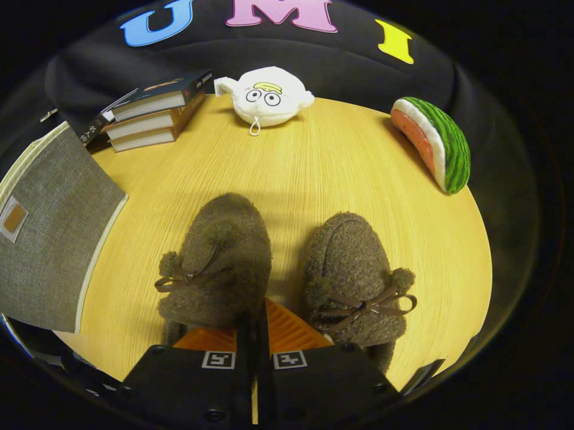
Query: Depth estimate for the point at (109, 267), please. Give it in cm. No need to be exact. Leave out the unit.
Result: 16
Query: Depth estimate for the white plush @ (268, 96), please. Give it in cm. No need to be exact. Leave out the unit.
Result: 28
Query: Depth estimate for the books @ (153, 118), please. Give it in cm. No need to be exact. Leave out the unit.
Result: 25
Query: Depth estimate for the worktop @ (321, 173), please. Give it in cm. No need to be exact. Leave out the unit.
Result: 28
